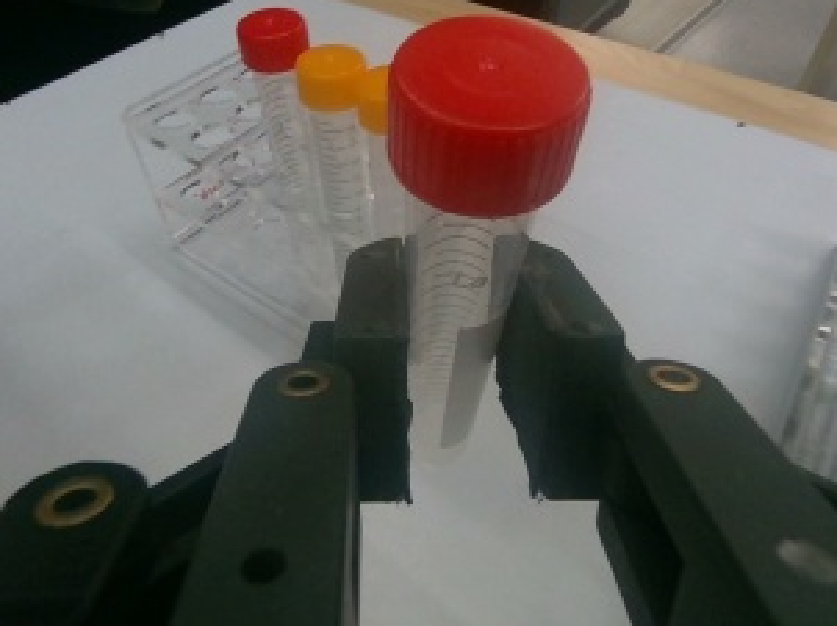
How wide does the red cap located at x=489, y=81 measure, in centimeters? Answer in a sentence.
The true width of the red cap located at x=489, y=81 is 1.9 cm.

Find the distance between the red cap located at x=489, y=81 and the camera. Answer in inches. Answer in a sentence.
Relative to the camera, the red cap located at x=489, y=81 sits at a depth of 2.2 in.

